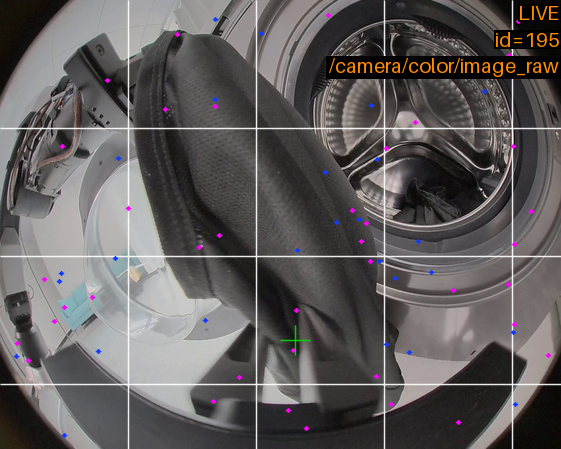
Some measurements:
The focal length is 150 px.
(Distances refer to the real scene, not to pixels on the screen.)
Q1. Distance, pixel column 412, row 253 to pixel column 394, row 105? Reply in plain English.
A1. ~341mm

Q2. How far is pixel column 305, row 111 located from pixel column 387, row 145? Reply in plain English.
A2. That's roughly 274mm.

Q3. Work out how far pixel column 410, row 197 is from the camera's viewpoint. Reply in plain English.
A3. Roughly 284mm.

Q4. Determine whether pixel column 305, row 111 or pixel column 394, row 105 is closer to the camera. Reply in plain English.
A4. Pixel column 305, row 111, I think.

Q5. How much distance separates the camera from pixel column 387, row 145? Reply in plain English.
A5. Maybe 313mm.

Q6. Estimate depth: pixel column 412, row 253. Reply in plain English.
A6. Somewhere near 153mm.

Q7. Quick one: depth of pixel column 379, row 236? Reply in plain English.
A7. Roughly 194mm from the viewpoint.

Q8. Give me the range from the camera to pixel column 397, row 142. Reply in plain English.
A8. Close to 292mm.

